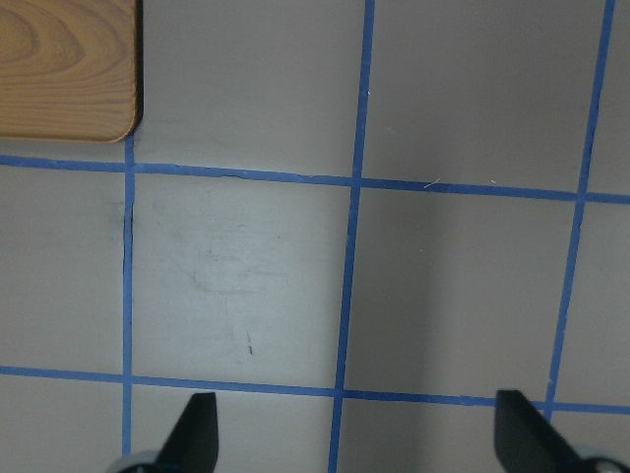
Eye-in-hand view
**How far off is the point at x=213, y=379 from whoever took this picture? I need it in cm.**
51.7 centimeters

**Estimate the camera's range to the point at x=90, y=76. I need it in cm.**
46.8 centimeters

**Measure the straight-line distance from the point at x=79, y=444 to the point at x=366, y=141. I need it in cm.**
47.8 centimeters

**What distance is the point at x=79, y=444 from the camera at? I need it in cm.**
52.8 centimeters

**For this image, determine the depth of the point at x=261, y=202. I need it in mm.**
488 millimeters

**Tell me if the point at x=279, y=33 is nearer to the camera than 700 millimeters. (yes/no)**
yes

